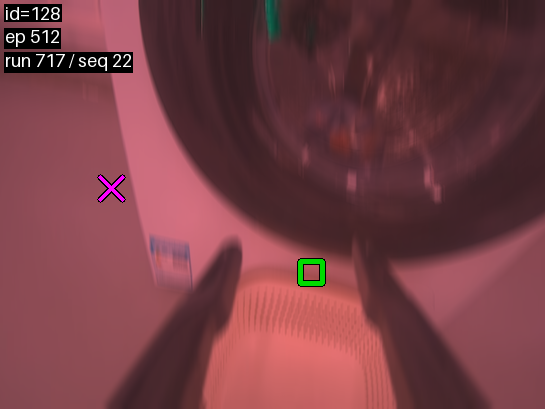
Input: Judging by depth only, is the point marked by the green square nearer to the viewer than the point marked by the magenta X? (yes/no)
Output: yes
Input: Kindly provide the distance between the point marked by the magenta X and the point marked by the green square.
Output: The distance separating the point marked by the magenta X and the point marked by the green square is roughly 54.9 centimeters.
